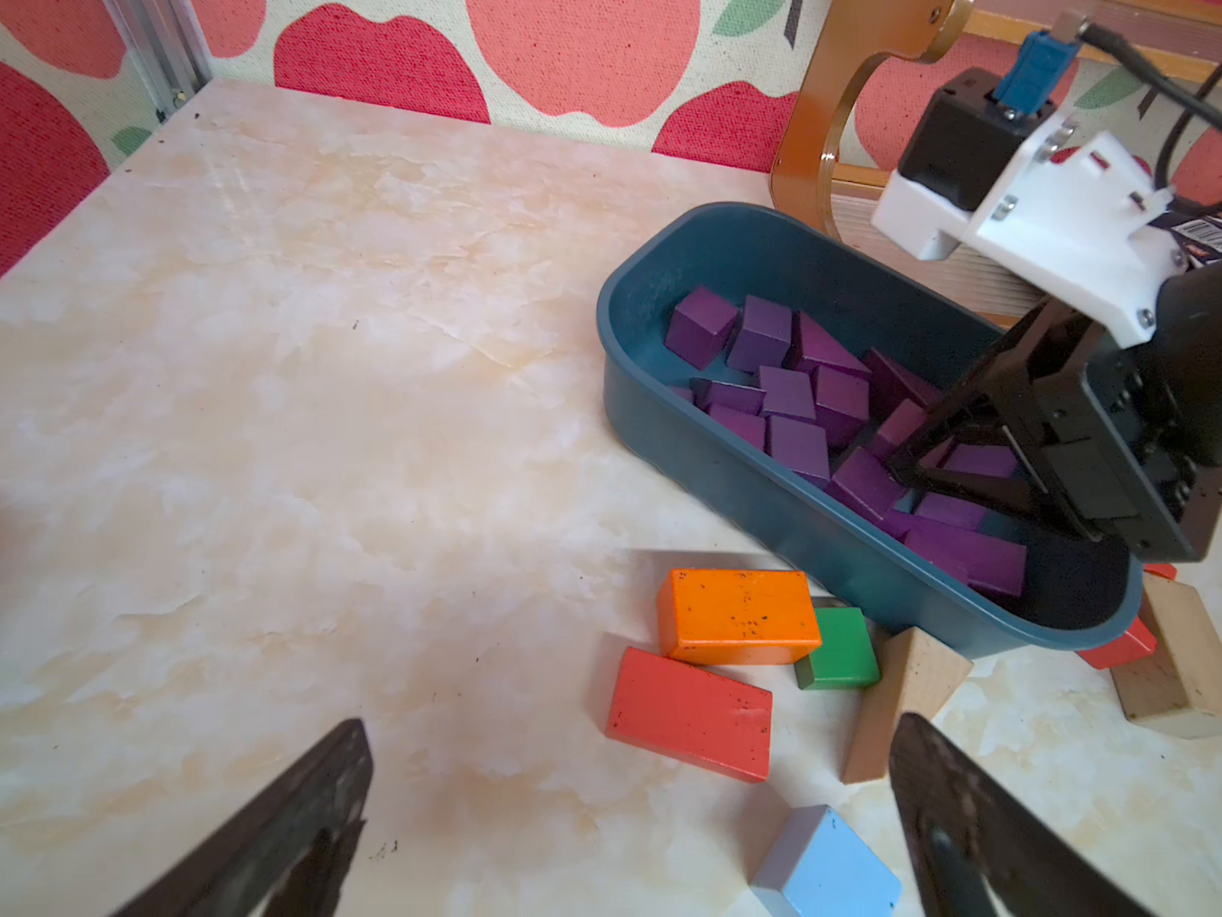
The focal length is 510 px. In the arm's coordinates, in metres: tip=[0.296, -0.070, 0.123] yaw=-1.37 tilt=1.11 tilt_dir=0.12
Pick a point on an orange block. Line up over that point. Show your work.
Orange block: pixel (737, 615)
Where the gripper would land: (574, 795)
Offset right in the picture: about 0.058 m
Offset up in the picture: about 0.055 m
Picture right, in the arm's axes = (cos(yaw), sin(yaw)) = (cos(-1.37), sin(-1.37)) = (0.199, -0.980)
Picture up, in the arm's axes = (-sin(yaw), cos(yaw)) = (0.980, 0.199)
Move = offset right * picture right + offset up * picture up = 0.058 * (0.199, -0.980) + 0.055 * (0.980, 0.199) = (0.065, -0.046) m
Target = tip + move = (0.296, -0.070) + (0.065, -0.046) = (0.361, -0.116) m
Distance to move = sqrt(0.065^2 + (-0.046)^2) = 0.080 m
Lined up before moving (within 0.02 m)? 0.080 >= 0.02, so no
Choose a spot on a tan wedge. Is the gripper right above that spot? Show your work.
Tan wedge: pixel (903, 691)
Where the gripper would land: (574, 795)
Offset right in the picture: about 0.120 m
Offset up in the picture: about 0.030 m
Picture right, in the arm's axes = (cos(yaw), sin(yaw)) = (cos(-1.37), sin(-1.37)) = (0.199, -0.980)
Picture up, in the arm's axes = (-sin(yaw), cos(yaw)) = (0.980, 0.199)
Move = offset right * picture right + offset up * picture up = 0.120 * (0.199, -0.980) + 0.030 * (0.980, 0.199) = (0.053, -0.112) m
Target = tip + move = (0.296, -0.070) + (0.053, -0.112) = (0.349, -0.182) m
Distance to move = sqrt(0.053^2 + (-0.112)^2) = 0.124 m
Lined up (within 0.02 m)? 0.124 >= 0.02, so no
